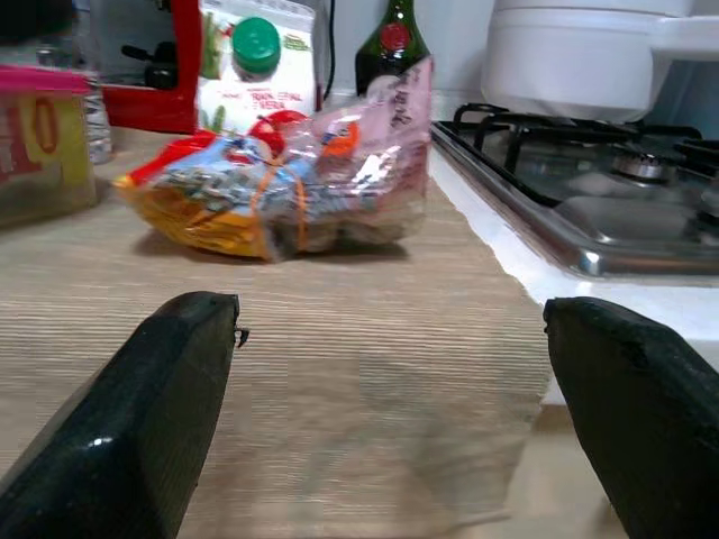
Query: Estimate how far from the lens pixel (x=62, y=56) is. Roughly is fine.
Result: 11 in
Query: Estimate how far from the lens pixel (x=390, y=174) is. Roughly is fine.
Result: 7 in
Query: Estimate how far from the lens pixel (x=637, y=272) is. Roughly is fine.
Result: 9 in
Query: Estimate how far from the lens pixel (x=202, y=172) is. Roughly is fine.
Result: 7 in
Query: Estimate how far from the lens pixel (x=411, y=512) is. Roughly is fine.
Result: 7 in
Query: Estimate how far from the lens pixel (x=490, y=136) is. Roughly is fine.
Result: 19 in
